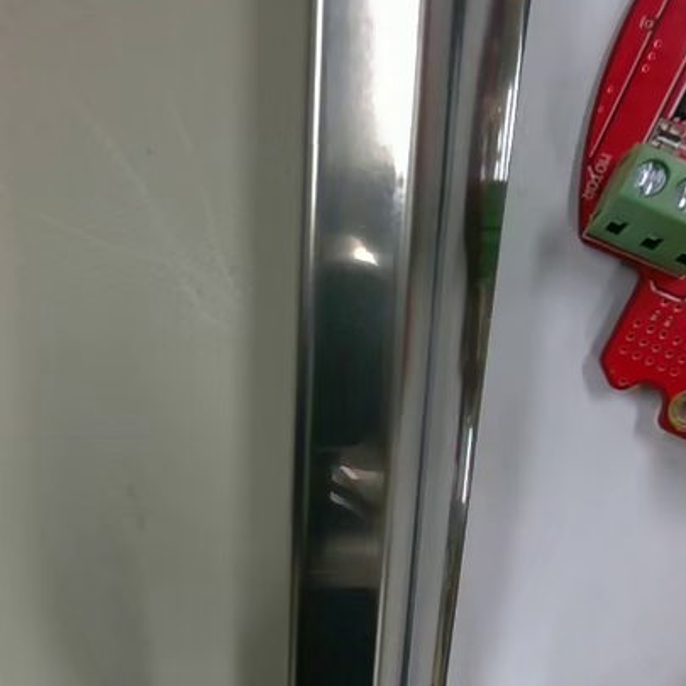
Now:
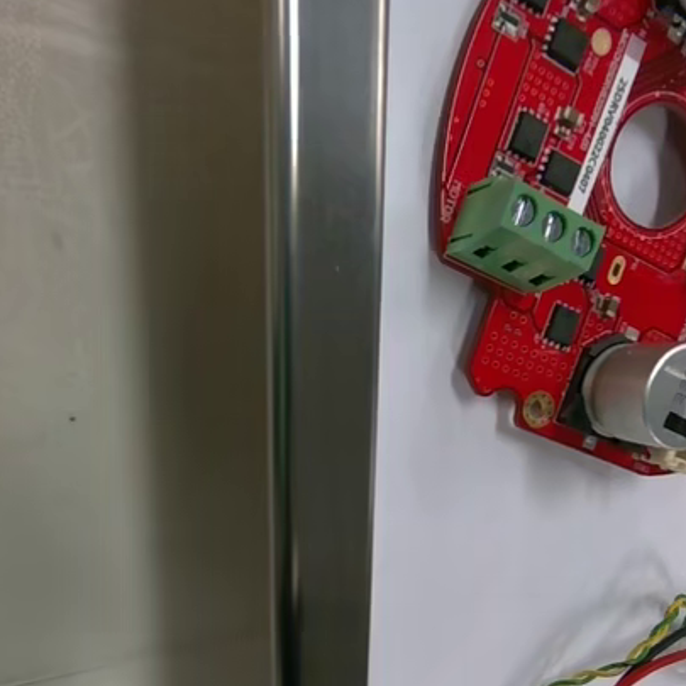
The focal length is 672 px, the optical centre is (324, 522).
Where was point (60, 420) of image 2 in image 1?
out of view
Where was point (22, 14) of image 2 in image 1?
out of view
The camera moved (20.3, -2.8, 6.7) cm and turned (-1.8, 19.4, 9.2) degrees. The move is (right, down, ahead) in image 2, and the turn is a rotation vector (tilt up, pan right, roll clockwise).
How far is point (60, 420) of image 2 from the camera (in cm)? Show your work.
Match in image 1: out of view, so can't triangulate
Estimated depth ≈ 10.1 cm
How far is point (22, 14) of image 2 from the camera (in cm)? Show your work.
Match in image 1: out of view, so can't triangulate
Estimated depth ≈ 8.5 cm
